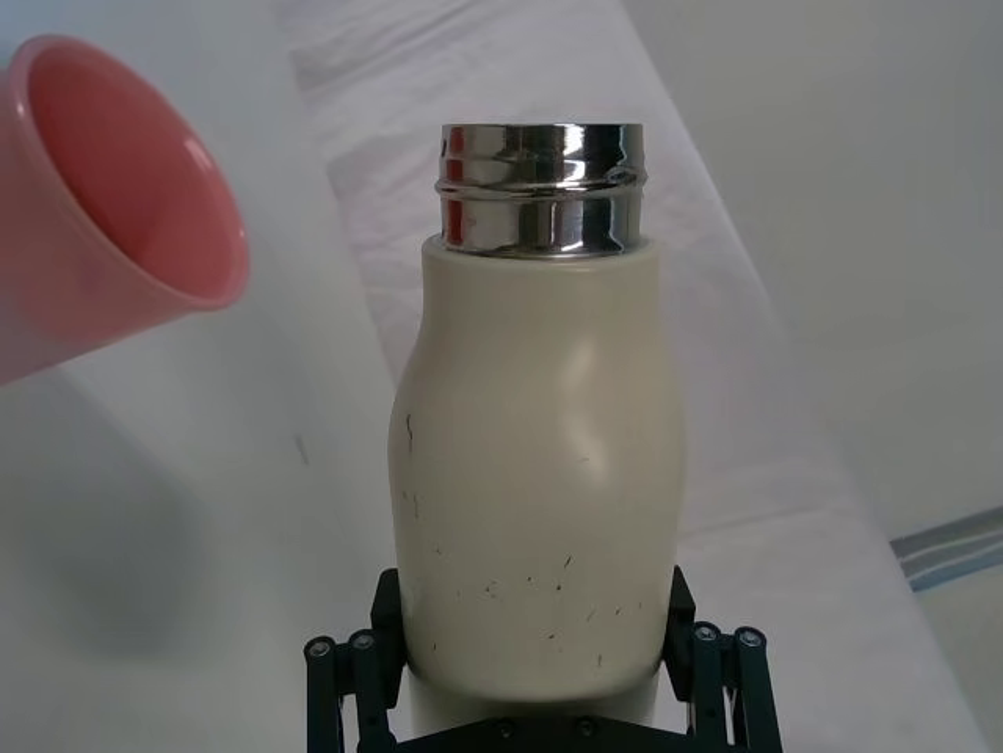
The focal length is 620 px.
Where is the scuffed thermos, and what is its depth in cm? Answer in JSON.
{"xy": [536, 479], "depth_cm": 11.5}
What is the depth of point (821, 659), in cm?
45.2
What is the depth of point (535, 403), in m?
0.113
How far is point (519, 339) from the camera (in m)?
0.111
